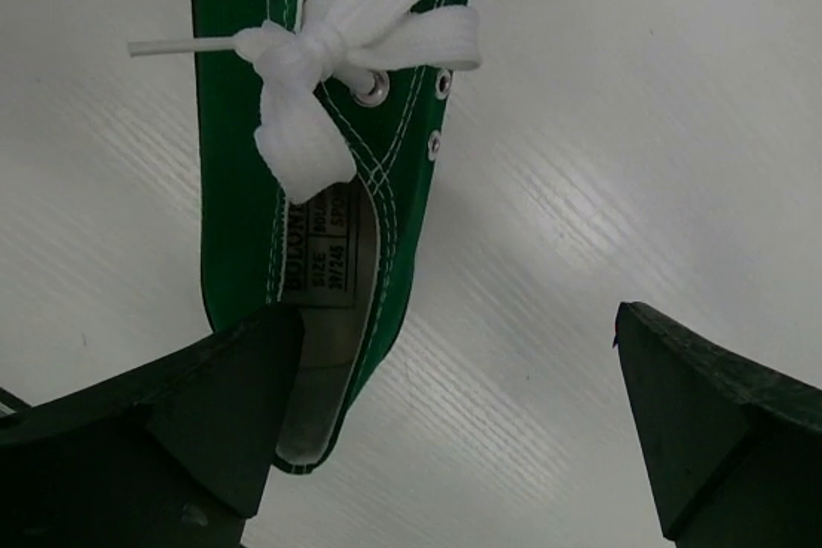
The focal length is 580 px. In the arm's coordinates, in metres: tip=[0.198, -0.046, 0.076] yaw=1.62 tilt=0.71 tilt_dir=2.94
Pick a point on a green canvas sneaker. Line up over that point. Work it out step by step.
Green canvas sneaker: pixel (335, 21)
Where the gripper would land: (425, 257)
Offset right in the image ~ -0.027 m
Offset up in the image ~ 0.066 m
Image right, in the arm's axes = (cos(yaw), sin(yaw)) = (cos(1.62), sin(1.62)) = (-0.049, 0.999)
Image up, in the arm's axes = (-sin(yaw), cos(yaw)) = (-0.999, -0.049)
Move = offset right * image right + offset up * image up = -0.027 * (-0.049, 0.999) + 0.066 * (-0.999, -0.049) = (-0.065, -0.030) m
Target = tip + move = (0.198, -0.046) + (-0.065, -0.030) = (0.133, -0.076) m
Distance to move = sqrt((-0.065)**2 + (-0.030)**2) = 0.072 m
Lined up to begin with (within 0.02 m)? 0.072 >= 0.02, so no
